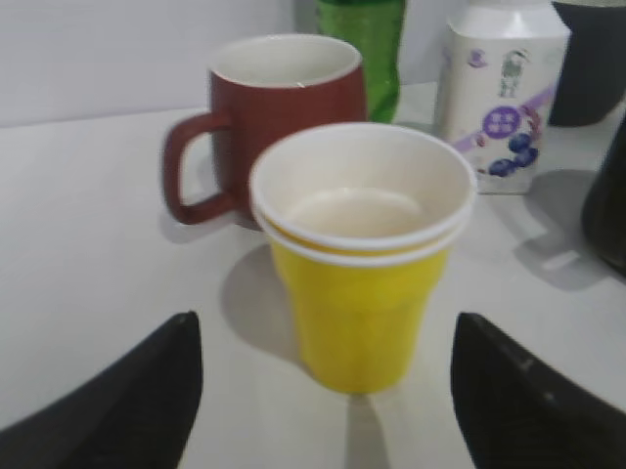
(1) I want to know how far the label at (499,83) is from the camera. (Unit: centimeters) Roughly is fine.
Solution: 25 cm
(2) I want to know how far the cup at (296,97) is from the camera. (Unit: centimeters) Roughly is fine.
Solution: 22 cm
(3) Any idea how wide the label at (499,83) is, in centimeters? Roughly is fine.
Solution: 6 cm
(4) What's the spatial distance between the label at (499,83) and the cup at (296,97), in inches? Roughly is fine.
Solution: 4 in
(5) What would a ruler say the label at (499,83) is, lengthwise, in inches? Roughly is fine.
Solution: 3 in
